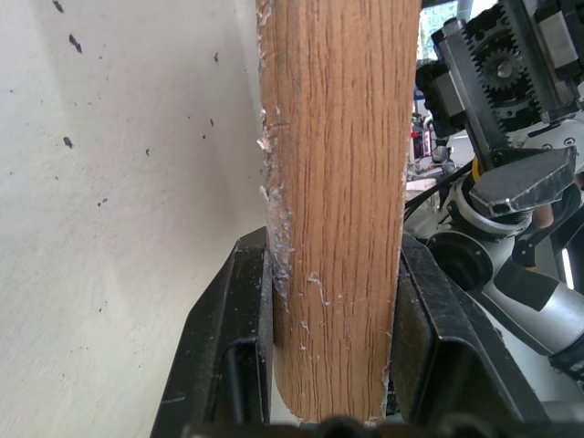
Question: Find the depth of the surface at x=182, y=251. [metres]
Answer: 0.144 metres

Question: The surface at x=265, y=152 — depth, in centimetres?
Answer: 7.1 centimetres

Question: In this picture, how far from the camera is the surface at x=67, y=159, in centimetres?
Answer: 10.1 centimetres

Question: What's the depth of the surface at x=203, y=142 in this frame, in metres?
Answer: 0.158 metres

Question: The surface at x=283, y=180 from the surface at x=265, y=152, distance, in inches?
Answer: 0.3 inches

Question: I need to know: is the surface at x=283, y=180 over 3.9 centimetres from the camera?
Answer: yep

